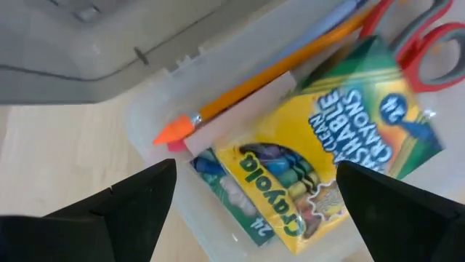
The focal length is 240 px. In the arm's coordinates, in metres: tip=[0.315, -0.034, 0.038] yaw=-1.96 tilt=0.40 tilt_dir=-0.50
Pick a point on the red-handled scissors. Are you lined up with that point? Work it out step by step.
Red-handled scissors: pixel (410, 46)
Going straight down, the gripper lands at: (246, 165)
Error right in the picture ≈ 0.106 m
Error up in the picture ≈ 0.077 m
Picture right, in the arm's axes = (cos(yaw), sin(yaw)) = (cos(-1.96), sin(-1.96)) = (-0.379, -0.925)
Picture up, in the arm's axes = (-sin(yaw), cos(yaw)) = (0.925, -0.379)
Move = error right · picture right + error up · picture up = 0.106 · (-0.379, -0.925) + 0.077 · (0.925, -0.379) = (0.031, -0.127) m
Target = tip + move = (0.315, -0.034) + (0.031, -0.127) = (0.346, -0.161) m
Distance to move = √(0.031² + (-0.127)²) = 0.131 m
Lined up (within 0.02 m)? 0.131 ≥ 0.02, so no
